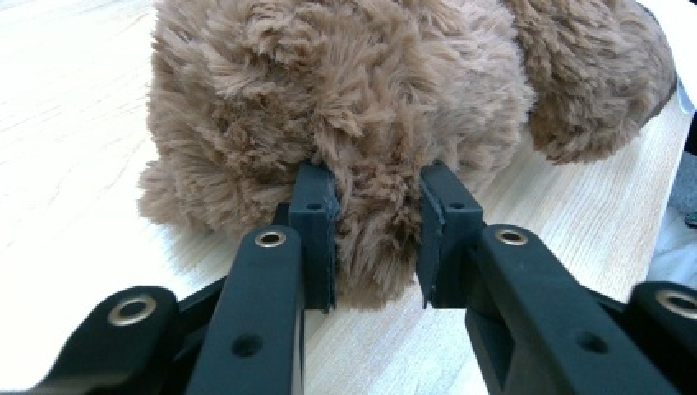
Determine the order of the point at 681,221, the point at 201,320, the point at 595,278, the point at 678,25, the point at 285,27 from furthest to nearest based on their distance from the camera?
the point at 678,25
the point at 681,221
the point at 595,278
the point at 285,27
the point at 201,320

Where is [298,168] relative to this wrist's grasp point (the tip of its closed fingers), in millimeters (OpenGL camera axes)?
(-20, 4, -1)

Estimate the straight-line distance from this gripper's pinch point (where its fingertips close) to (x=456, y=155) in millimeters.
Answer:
35

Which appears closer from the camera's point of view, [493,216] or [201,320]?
[201,320]

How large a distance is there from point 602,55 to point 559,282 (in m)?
0.145

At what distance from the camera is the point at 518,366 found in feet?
0.192

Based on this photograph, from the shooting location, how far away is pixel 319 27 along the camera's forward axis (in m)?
0.096

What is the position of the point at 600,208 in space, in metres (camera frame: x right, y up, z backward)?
(0.152, -0.006, -0.213)

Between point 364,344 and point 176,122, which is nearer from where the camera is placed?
point 176,122

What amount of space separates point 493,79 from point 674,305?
81 mm

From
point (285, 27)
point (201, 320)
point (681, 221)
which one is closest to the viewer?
point (201, 320)

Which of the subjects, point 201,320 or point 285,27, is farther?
point 285,27

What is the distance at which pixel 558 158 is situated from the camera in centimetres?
18.6

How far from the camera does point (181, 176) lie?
0.398 ft

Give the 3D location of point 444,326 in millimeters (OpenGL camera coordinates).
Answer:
(43, -58, -161)

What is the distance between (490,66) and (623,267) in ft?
0.496

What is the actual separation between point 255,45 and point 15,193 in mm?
157

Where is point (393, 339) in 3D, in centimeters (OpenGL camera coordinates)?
(2.0, -6.2, -15.5)

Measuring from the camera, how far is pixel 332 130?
0.325 ft

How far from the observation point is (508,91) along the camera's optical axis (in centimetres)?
12.4

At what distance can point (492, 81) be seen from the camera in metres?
0.117

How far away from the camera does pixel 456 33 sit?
0.110 metres

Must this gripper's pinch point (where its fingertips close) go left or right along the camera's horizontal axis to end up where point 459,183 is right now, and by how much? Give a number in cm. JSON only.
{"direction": "right", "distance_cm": 2.5}

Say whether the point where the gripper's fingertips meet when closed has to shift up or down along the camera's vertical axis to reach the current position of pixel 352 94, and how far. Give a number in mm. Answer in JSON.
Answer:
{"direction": "up", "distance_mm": 24}

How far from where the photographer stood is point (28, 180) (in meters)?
0.173

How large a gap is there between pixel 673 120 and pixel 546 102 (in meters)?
0.182

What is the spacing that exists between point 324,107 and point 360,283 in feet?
0.170
